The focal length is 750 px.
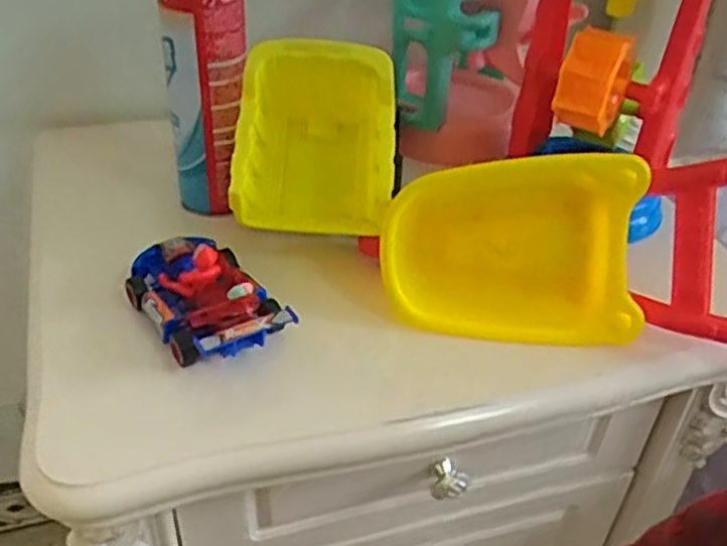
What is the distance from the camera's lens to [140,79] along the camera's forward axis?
0.762 meters

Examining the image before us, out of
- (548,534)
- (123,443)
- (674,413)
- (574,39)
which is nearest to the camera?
(123,443)

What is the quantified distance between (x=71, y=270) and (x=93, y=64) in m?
0.283

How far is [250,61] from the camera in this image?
54.1 cm

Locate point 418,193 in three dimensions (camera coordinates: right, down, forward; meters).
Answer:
(0.039, -0.056, 0.533)

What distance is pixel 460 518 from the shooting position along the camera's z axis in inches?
25.79

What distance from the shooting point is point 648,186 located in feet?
1.692

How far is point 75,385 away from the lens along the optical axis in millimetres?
481

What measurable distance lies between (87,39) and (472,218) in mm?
455

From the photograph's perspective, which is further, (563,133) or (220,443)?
(563,133)

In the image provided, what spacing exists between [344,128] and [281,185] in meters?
0.067

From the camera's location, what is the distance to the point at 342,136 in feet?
1.928

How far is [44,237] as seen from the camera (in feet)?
2.008

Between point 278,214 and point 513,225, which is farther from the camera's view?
point 278,214

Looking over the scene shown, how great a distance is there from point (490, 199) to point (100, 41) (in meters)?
0.453

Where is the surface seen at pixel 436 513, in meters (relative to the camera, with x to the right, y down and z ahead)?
(0.062, 0.204, 0.637)

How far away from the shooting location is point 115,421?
18.28 inches

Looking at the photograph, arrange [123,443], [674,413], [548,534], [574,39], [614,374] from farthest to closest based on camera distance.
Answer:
[548,534] → [674,413] → [574,39] → [614,374] → [123,443]

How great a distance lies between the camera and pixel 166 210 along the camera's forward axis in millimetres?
656

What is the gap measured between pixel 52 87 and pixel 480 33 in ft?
1.451

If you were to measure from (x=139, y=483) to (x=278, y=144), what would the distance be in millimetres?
274

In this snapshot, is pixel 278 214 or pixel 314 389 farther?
pixel 278 214

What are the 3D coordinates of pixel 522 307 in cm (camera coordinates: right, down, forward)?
(11.6, 2.5, 54.9)
